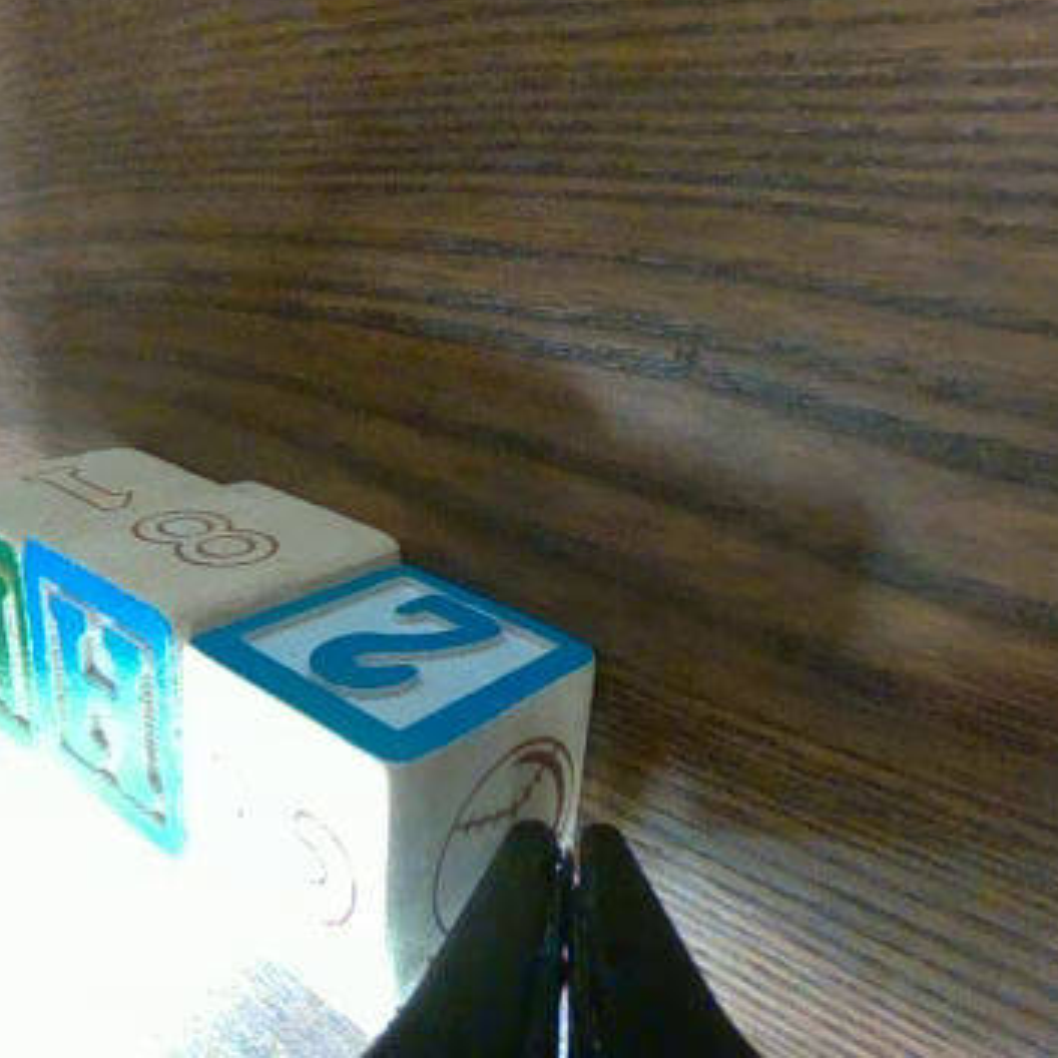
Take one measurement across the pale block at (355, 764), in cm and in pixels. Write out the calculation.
True span ≈ 3.8 cm
Endpoints: (234, 886), (509, 612)
Apparent span = √((509 - 234)² + (886 - 612)²) = 388 px
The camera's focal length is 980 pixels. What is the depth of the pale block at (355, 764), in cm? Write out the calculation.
Distance from the camera = focal length × true span / apparent span = 980 × 3.8 / 388 = 9.6 cm
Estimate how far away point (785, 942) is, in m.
0.095
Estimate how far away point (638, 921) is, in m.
0.071
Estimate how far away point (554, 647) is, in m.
0.099
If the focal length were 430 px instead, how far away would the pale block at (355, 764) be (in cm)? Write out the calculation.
Distance from the camera = focal length × true span / apparent span = 430 × 3.8 / 388 = 4.2 cm
